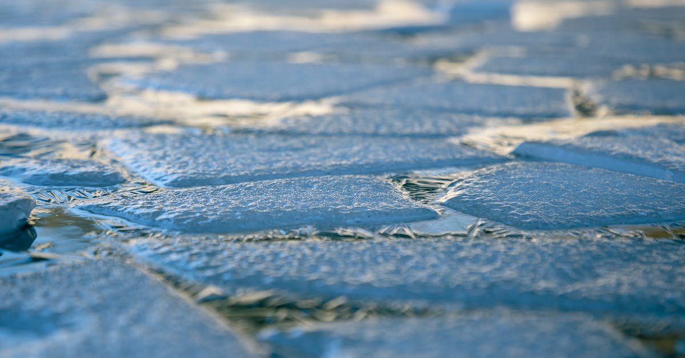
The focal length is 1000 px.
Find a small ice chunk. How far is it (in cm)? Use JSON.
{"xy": [281, 156], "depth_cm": 107.7}
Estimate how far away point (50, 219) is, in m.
0.90
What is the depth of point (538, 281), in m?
0.80
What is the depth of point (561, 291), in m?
0.79
